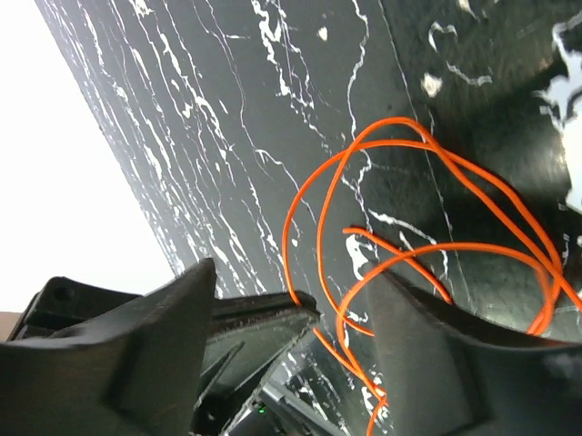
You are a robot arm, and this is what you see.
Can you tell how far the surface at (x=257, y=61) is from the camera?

0.172m

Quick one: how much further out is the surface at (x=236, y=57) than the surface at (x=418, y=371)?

0.097m

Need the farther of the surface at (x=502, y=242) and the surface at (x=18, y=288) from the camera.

the surface at (x=18, y=288)

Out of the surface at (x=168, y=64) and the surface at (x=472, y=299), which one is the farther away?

the surface at (x=168, y=64)

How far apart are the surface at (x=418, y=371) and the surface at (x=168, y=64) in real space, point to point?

0.258m

